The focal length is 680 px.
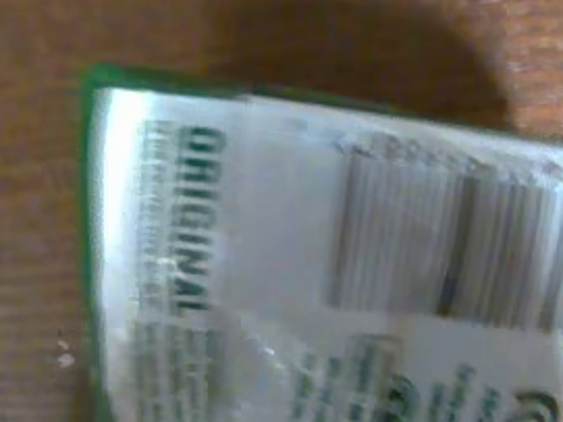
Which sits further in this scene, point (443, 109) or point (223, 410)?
point (443, 109)

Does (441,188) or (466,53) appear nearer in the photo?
(441,188)

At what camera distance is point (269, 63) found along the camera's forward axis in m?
0.091

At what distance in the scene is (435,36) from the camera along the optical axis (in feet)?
0.299

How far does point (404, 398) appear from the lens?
64 mm

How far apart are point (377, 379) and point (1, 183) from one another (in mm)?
61

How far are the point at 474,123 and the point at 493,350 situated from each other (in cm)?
3.8

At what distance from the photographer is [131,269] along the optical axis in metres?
0.064

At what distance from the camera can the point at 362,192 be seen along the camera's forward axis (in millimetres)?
62

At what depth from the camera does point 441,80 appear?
0.301 ft

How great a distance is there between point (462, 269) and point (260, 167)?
0.068 ft

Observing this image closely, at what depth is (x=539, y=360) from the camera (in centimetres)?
6.5

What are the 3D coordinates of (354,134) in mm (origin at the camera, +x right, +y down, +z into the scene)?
(6, -7, 62)

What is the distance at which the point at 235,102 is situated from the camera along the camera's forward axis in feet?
0.199

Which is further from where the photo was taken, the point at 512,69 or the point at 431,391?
the point at 512,69

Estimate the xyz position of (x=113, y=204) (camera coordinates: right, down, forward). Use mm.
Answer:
(-16, -1, 63)

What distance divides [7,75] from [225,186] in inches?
1.88

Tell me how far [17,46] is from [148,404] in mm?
54

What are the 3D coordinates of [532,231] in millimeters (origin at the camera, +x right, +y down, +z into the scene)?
(23, 2, 64)

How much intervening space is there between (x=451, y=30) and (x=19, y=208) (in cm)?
6.4

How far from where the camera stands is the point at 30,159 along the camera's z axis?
9.3 centimetres
